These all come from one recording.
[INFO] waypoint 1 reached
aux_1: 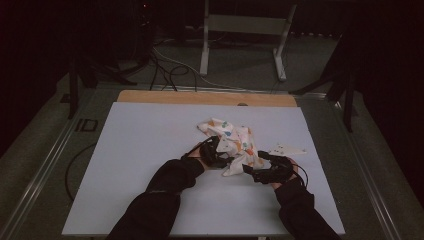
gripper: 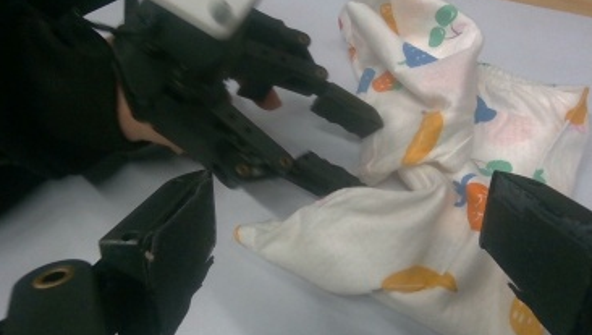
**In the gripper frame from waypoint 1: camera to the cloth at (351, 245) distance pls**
16.1 centimeters

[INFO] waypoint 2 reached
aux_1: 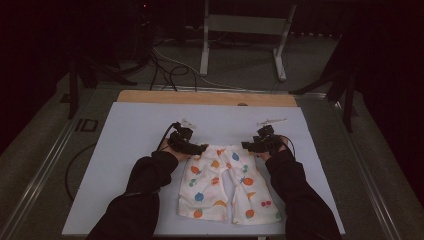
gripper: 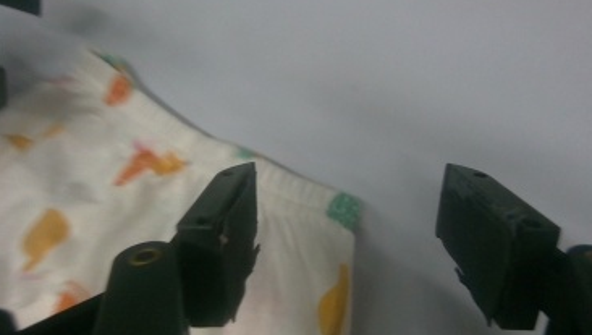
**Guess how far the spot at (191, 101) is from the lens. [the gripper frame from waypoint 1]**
16.9 centimeters

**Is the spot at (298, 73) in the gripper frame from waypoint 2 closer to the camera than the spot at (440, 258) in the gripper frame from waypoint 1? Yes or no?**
no

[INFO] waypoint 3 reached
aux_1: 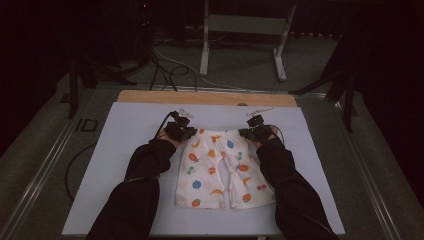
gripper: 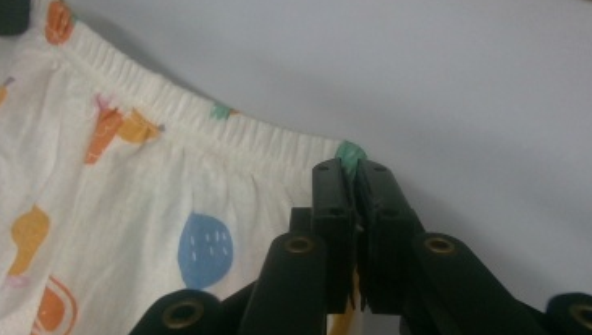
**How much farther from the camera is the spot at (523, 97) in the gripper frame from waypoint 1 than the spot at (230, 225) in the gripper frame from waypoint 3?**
10.3 centimeters

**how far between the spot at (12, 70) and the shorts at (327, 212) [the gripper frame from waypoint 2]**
22.5 centimeters

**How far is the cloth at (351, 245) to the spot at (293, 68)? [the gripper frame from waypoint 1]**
10.0 centimeters

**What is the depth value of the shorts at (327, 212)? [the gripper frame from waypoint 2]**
14.4 centimeters

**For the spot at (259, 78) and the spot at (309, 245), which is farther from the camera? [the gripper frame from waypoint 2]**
the spot at (259, 78)

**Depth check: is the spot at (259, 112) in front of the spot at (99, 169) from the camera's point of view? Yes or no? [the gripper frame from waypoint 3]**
no

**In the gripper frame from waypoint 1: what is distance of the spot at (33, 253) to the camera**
22.9 centimeters

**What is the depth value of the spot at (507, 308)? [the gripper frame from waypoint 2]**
6.8 centimeters

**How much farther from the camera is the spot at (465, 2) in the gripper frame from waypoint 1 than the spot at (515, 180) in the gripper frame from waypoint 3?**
19.2 centimeters

